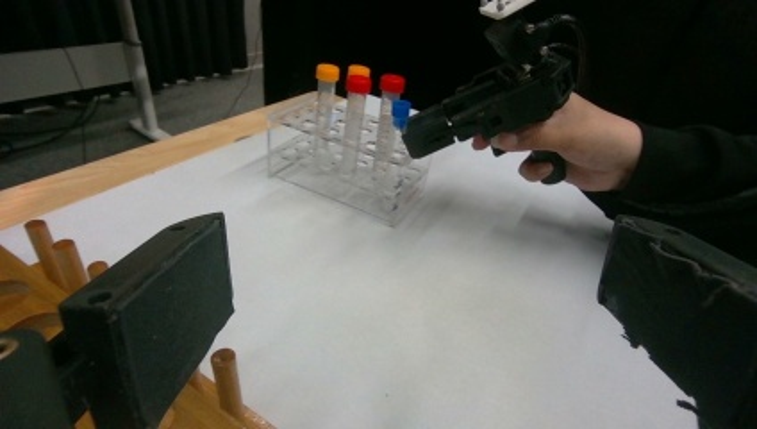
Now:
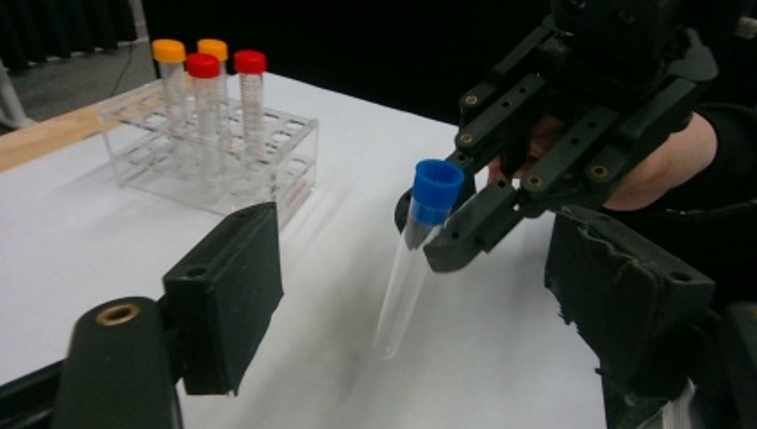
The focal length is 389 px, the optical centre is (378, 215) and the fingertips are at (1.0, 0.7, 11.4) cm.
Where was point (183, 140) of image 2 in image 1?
[331, 142]
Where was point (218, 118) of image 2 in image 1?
[359, 127]
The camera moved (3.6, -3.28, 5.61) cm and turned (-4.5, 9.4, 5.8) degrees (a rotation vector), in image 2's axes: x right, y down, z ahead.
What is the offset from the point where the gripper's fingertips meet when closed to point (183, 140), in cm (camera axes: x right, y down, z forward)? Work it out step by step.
In image 1: (331, 142)
Lens distortion: small
Without the rotation = (331, 142) rotated by (4.5, -9.4, -5.8) degrees = (254, 115)
Shift in x = 254 − 183 = 71 px
Pixels from centre = 254 − 378 = -124 px
Depth = (focal length × move right − pixels from centre × move ahead) / shift = (389 × 3.6 − (-124) × 5.61) / 71 = (1400.4 − (-695.64)) / 71 = 2096.04 / 71 = 29.5 cm
Right of the camera ≈ -14.9 cm
Down from the camera ≈ -5.7 cm
From the fingertips = (right, down, depth) − fingertips = (-14.9, -5.7, 29.5) − (1.0, 0.7, 11.4) = (-15.9, -6.4, 18.1) cm
Would the fingertips close on that exact spot? no
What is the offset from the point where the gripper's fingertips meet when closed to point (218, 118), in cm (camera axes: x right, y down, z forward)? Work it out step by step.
In image 1: (359, 127)
Lens distortion: small
Without the rotation = (359, 127) rotated by (4.5, -9.4, -5.8) degrees = (282, 97)
Shift in x = 282 − 218 = 64 px
Pixels from centre = 282 − 378 = -96 px
Depth = (focal length × move right − pixels from centre × move ahead) / shift = (389 × 3.6 − (-96) × 5.61) / 64 = (1400.4 − (-538.56)) / 64 = 1938.96 / 64 = 30.3 cm
Right of the camera = (x − centre x) × depth / focal length = (218 − 378) × 30.3 / 389 = -12.5 cm
Down from the camera = (y − centre y) × depth / focal length = (118 − 215) × 30.3 / 389 = -7.6 cm
From the fingertips = (right, down, depth) − fingertips = (-12.5, -7.6, 30.3) − (1.0, 0.7, 11.4) = (-13.5, -8.3, 18.9) cm
Would the fingertips close on that exact spot? no
